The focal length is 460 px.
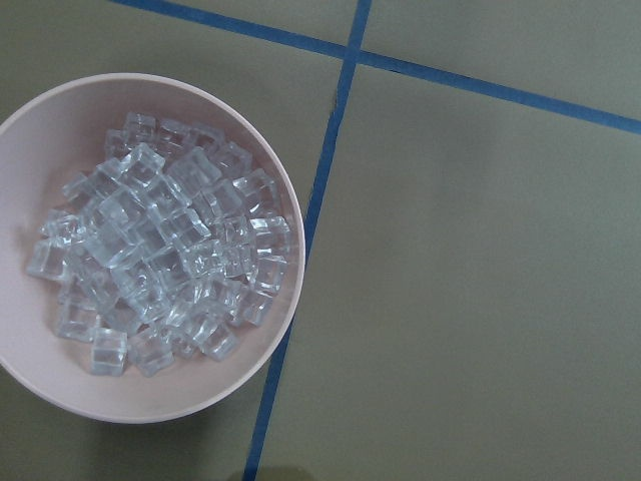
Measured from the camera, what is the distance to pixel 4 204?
29.2 cm

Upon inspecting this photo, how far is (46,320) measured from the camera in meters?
0.313

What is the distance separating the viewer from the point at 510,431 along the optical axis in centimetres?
37.6

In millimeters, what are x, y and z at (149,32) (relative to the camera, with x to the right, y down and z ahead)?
(-131, -157, 352)

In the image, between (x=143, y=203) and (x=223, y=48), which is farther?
(x=223, y=48)

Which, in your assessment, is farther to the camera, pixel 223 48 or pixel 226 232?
pixel 223 48

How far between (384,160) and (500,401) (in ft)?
0.707

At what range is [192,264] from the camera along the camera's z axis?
0.311 metres

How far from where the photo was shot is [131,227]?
1.005ft

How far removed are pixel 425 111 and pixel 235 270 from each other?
0.620 feet

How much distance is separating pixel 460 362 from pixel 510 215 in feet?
0.405

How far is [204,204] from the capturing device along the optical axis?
0.306m

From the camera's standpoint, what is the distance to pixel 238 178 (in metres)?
0.308

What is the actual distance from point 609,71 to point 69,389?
0.448 m

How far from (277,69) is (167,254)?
0.163m

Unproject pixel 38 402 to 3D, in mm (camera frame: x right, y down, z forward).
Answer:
(-224, 129, 365)

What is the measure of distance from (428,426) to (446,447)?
2.3 cm

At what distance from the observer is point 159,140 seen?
31.3 cm

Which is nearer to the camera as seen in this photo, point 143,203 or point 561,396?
point 143,203

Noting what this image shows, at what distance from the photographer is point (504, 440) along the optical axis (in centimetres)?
37.7

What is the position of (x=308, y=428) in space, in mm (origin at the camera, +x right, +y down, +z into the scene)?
(-10, 152, 373)
